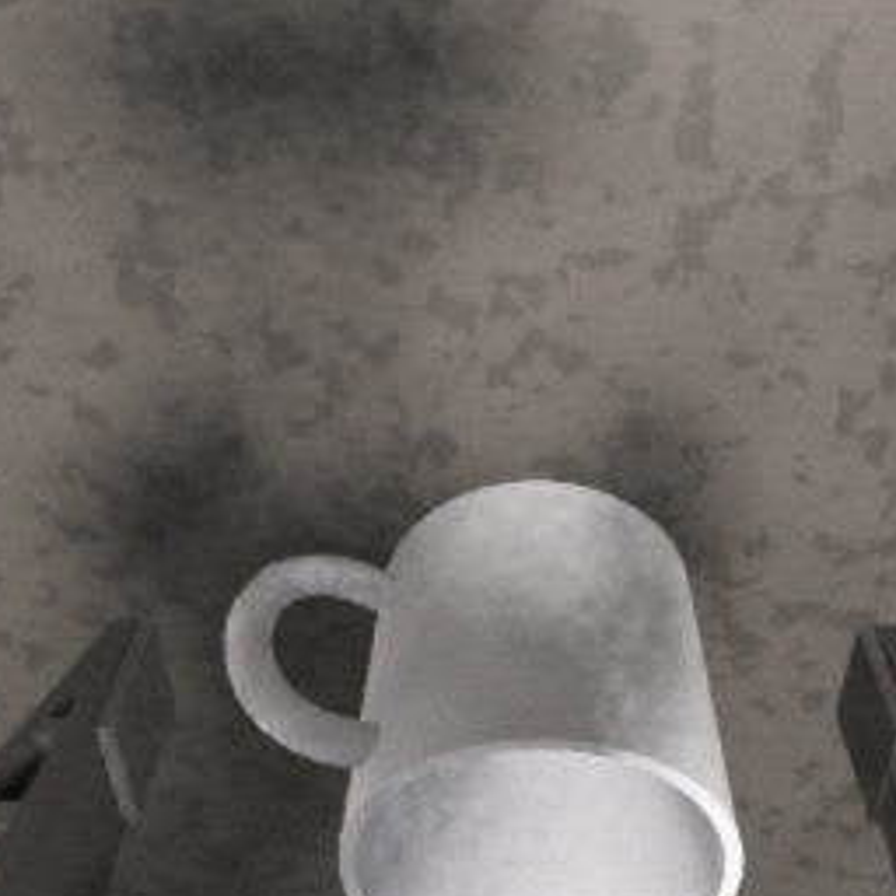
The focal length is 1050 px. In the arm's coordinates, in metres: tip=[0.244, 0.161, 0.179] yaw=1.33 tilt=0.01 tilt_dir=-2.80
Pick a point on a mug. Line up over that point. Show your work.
Mug: at (512, 670)
Going straight down, the gripper lands at: (513, 260)
Error right in the picture ~ 0.001 m
Error up in the picture ~ -0.063 m
Picture right, in the arm's axes = (cos(yaw), sin(yaw)) = (cos(1.33), sin(1.33)) = (0.238, 0.971)
Picture up, in the arm's axes = (-sin(yaw), cos(yaw)) = (-0.971, 0.238)
Move = error right * picture right + error up * picture up = 0.001 * (0.238, 0.971) + (-0.063) * (-0.971, 0.238) = (0.061, -0.014) m
Goal = tip + move = (0.244, 0.161) + (0.061, -0.014) = (0.305, 0.147) m
Distance to move = sqrt(0.061**2 + (-0.014)**2) = 0.063 m
Already lined up (within 0.02 m)? 0.063 >= 0.02, so no
